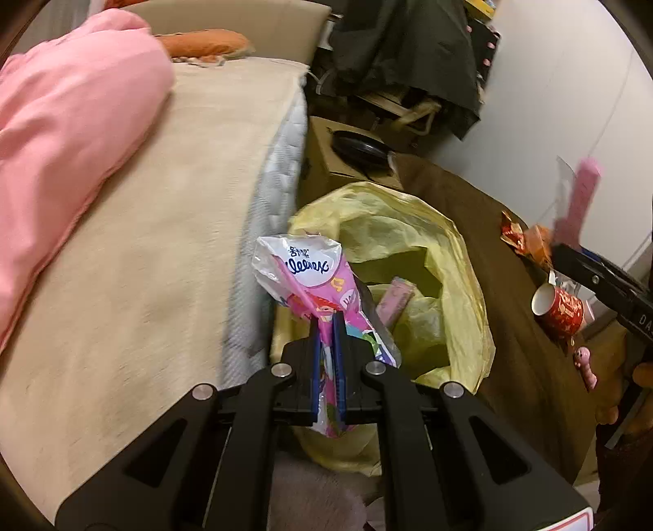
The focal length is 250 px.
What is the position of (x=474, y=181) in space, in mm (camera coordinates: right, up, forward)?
(776, 411, 1088)

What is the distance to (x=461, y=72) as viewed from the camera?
2.134ft

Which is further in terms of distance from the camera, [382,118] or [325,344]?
[382,118]

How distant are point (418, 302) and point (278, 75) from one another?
61.5 centimetres

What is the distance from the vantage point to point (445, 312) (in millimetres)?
206

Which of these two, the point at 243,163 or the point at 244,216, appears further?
the point at 243,163

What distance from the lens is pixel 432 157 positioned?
57.99 inches

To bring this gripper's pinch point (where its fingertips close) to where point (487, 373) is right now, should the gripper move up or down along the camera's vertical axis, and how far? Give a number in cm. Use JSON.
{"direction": "down", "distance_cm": 6.5}

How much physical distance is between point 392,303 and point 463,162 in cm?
130.2

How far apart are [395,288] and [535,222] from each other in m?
0.890

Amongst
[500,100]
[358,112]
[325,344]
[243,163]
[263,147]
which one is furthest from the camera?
[358,112]

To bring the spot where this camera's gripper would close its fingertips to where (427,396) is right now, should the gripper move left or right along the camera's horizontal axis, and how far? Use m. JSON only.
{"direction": "right", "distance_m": 0.033}

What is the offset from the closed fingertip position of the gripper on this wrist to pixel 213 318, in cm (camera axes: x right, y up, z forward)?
(-6.5, 0.1, 0.5)

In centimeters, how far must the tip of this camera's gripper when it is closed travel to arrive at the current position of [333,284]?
2.3

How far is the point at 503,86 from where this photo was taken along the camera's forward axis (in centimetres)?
80.6

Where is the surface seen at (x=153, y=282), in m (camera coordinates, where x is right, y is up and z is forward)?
(-0.106, -0.013, 0.129)

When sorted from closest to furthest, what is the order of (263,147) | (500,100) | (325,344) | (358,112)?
1. (325,344)
2. (263,147)
3. (500,100)
4. (358,112)

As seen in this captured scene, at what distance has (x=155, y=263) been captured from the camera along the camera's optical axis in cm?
13.7

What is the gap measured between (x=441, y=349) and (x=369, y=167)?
27.24 inches

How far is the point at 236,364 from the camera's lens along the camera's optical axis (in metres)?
0.134

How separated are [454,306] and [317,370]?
0.172m

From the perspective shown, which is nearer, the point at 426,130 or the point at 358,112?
the point at 426,130

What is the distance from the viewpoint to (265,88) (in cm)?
42.7

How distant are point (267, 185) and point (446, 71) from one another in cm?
90.9

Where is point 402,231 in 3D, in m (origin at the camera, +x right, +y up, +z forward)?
(0.086, 0.032, 0.267)

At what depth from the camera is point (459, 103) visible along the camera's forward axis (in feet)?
2.489

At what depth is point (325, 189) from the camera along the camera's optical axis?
700 millimetres
